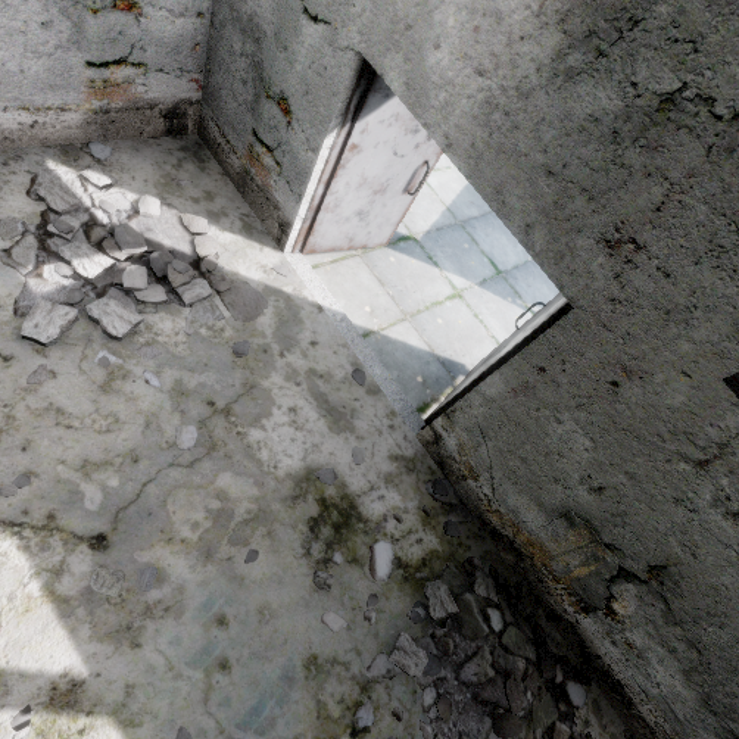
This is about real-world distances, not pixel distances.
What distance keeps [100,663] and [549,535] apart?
129 inches

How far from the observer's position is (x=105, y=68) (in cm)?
437

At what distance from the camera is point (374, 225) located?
538cm

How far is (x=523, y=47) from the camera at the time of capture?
2.57 m

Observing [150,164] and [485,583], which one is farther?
[150,164]

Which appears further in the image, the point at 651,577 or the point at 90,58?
the point at 90,58

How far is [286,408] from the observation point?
14.0 feet

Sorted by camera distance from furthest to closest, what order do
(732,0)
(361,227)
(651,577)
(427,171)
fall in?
1. (361,227)
2. (427,171)
3. (651,577)
4. (732,0)

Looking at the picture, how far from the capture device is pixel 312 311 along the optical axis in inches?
194

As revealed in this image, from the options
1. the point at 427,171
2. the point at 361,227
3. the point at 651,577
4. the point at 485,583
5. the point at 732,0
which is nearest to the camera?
the point at 732,0

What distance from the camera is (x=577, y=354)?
9.91 feet

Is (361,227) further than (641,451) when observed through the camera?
Yes

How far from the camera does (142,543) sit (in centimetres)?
336

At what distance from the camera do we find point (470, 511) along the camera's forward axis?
4.48m

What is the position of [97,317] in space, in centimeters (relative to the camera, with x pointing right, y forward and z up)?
(-217, 393, 42)

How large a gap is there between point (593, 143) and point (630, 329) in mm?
1061

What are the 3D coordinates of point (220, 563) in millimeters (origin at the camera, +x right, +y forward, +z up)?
(-1074, 3479, -1406)

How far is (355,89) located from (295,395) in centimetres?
258

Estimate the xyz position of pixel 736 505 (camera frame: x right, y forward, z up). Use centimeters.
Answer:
(216, 263, -80)

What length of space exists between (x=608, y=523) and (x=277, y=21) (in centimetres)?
470

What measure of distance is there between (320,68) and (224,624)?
4.19 m

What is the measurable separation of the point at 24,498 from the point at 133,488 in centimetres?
63

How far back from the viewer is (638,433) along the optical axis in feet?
9.57
